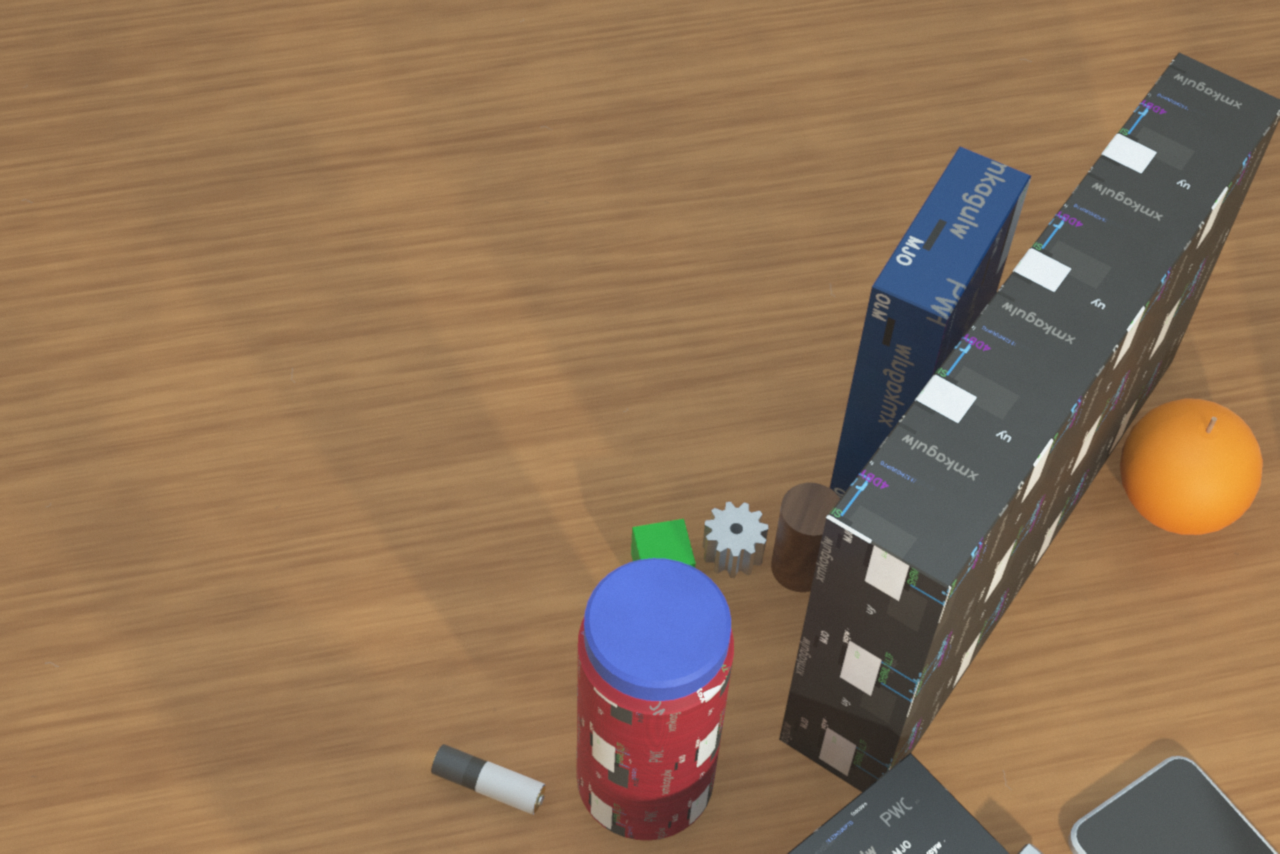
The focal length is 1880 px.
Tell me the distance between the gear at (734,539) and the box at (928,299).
My estimate is 17.6 centimeters.
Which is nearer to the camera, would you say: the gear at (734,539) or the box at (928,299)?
The box is nearer.
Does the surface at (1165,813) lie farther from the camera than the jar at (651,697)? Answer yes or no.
yes
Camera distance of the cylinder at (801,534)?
The cylinder at (801,534) sits about 86.4 centimeters away.
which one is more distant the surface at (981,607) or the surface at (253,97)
The surface at (253,97) is deeper.
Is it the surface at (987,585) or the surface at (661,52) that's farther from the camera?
I think the surface at (661,52).
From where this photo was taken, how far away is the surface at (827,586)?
That's 73.7 centimeters.
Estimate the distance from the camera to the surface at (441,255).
Approximately 101.7 centimeters.
